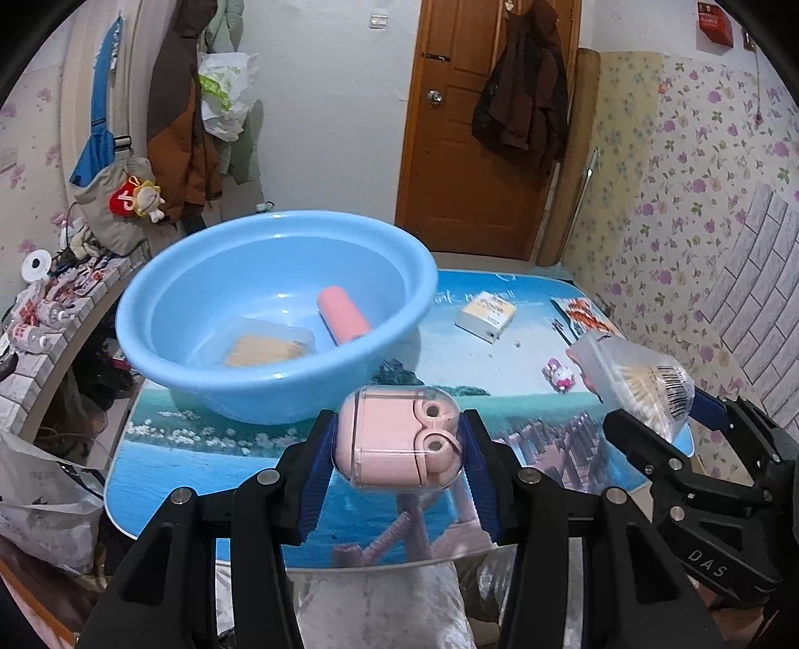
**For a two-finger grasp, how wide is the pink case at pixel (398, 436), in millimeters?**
41 mm

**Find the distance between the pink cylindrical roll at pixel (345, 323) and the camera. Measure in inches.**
10.6 in

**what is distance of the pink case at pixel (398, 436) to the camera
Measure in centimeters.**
9.8 cm

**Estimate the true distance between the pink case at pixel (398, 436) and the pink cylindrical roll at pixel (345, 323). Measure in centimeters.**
18.4 cm

